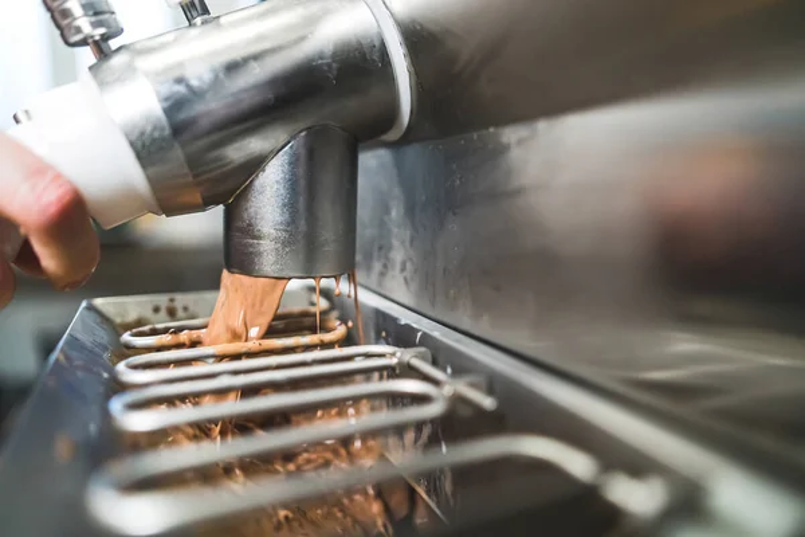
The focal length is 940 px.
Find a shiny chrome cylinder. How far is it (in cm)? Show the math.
Location: (298, 211)
Edge pixels: (252, 274), (350, 134)
Span in the image = √((350 - 252)² + (274 - 134)²) = 171 px
Real span ≈ 7.5 cm
Distance from the camera = focal length × real span / span in the image = 940 × 7.5 / 171 = 41.2 cm
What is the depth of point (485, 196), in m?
0.450
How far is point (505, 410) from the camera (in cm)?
40.2
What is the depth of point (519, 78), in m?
0.393
